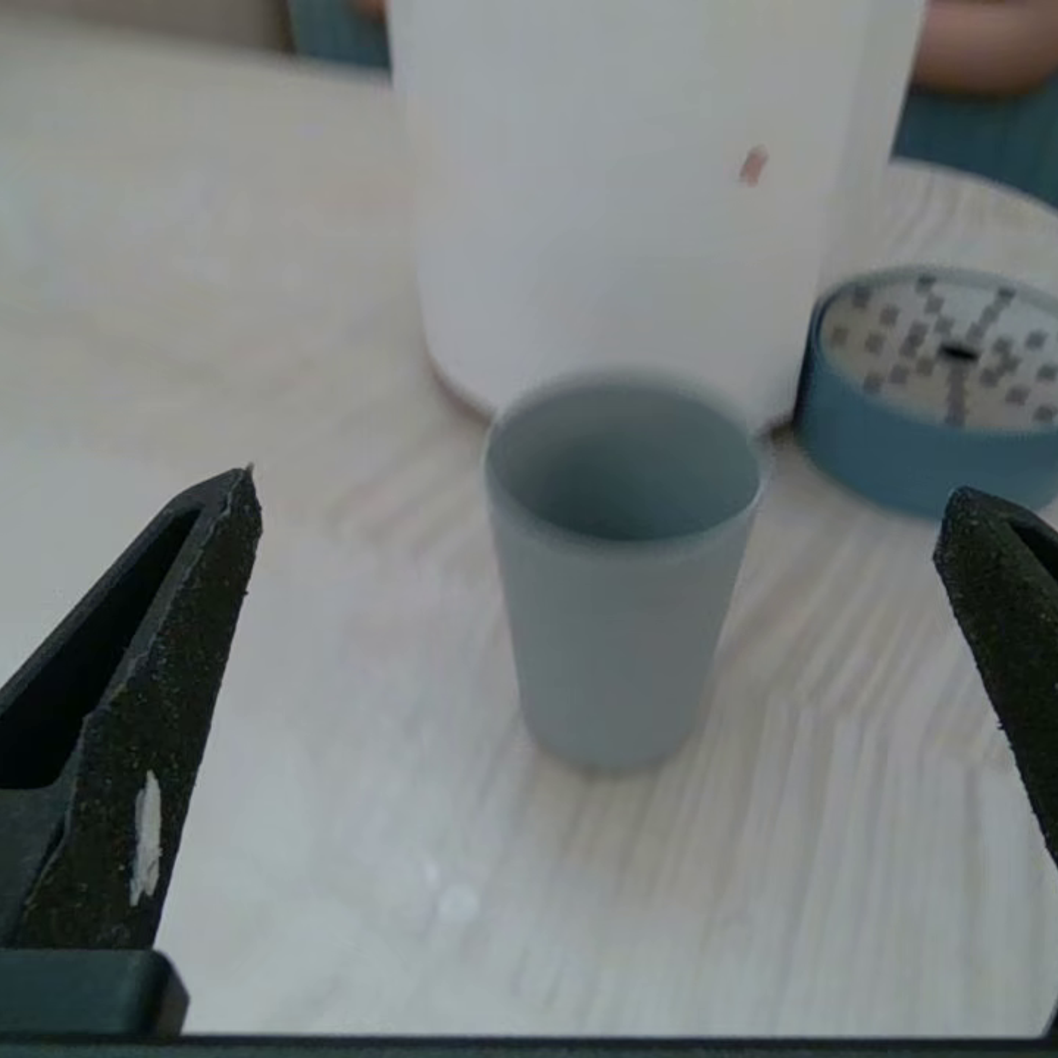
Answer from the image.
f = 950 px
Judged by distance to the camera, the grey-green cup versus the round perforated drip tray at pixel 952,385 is closer.
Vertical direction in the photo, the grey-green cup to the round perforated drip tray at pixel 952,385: up.
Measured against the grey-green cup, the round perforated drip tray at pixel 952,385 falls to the right in the image.
